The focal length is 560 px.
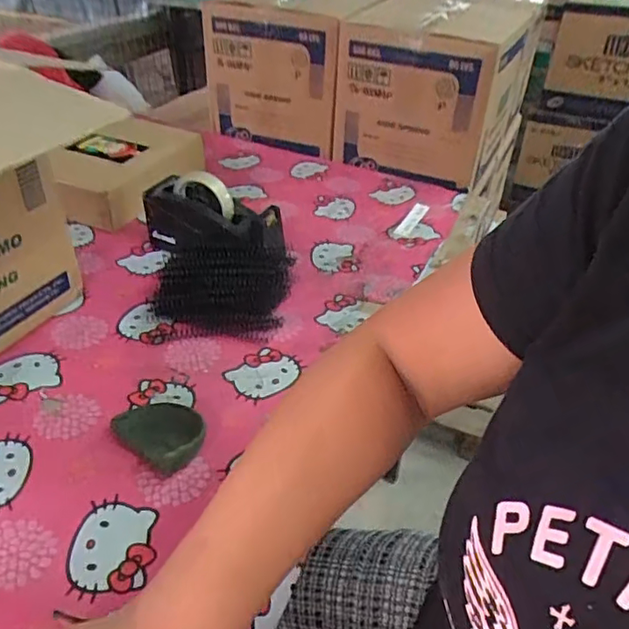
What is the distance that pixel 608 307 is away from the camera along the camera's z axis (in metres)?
0.23

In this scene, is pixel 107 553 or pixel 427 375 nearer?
pixel 427 375

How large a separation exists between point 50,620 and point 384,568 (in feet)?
0.93

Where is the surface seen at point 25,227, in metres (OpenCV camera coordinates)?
(-0.326, -0.098, 0.629)

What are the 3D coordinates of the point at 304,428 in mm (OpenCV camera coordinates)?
(-6, 70, 340)

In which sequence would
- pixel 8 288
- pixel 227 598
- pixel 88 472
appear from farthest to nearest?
pixel 8 288, pixel 88 472, pixel 227 598

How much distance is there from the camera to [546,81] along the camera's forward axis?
1.95 metres

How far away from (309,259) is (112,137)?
0.40 m

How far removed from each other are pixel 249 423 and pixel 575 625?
0.42 m

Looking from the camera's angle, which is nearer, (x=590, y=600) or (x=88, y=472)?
(x=590, y=600)

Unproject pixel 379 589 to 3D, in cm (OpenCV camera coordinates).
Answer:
(5.9, 24.8, 50.4)

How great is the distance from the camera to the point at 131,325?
704 mm

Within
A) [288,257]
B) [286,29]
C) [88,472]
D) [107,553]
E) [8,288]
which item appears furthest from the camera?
[286,29]

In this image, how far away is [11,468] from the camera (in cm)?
54.0

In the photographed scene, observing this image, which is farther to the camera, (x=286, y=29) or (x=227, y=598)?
(x=286, y=29)

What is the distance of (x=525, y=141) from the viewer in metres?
2.14

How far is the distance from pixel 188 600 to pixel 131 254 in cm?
61.0

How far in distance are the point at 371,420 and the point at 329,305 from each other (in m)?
0.42

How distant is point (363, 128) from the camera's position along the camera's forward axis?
1069mm

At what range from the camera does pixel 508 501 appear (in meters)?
0.25

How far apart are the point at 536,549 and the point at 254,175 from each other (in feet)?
2.99

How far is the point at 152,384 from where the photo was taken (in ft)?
2.07

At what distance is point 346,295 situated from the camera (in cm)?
77.7
